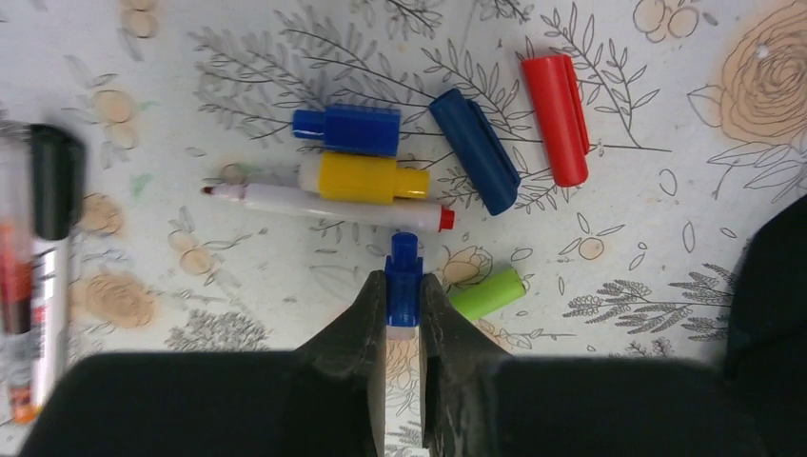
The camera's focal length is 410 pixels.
(1) If something is placed just left of the yellow cap at (366, 178) in the picture, is it on the side of the yellow cap at (366, 178) that faces the black cap at (50, 218)?
[A] no
[B] yes
Solution: [B] yes
(2) In a left-to-right mirrored copy of this picture, which half holds the red cap at (556, 118): left or right?
[A] left
[B] right
Solution: [A] left
(3) If someone behind the camera can't find the ribbed blue cap at (347, 129), should I say check to the left or right of the dark blue cap at (474, 150)?
[A] right
[B] left
Solution: [B] left
(4) Suppose the yellow cap at (366, 178) is to be moved into the black cap at (50, 218)'s column of the photo. Is the needed shift toward the right?
[A] yes
[B] no
Solution: [B] no
(5) In the camera image, which way does the gripper travel when it goes straight from the red cap at (556, 118) over to the small blue cap at (403, 259): left or right?
[A] right
[B] left
Solution: [B] left
